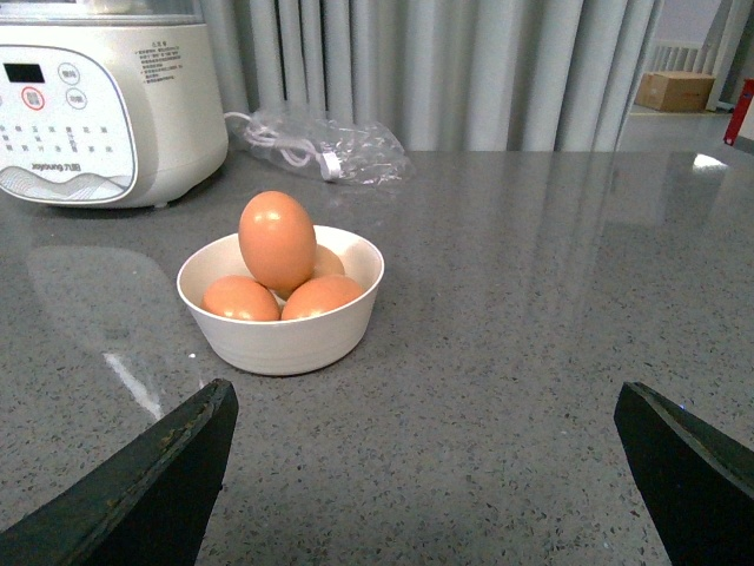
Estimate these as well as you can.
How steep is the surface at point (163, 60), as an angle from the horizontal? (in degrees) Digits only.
86
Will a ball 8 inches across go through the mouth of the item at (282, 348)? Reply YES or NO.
NO
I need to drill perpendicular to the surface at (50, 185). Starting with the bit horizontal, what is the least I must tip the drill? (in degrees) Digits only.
0
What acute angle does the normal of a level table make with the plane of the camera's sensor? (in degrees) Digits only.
30
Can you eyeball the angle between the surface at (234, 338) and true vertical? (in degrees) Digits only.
16
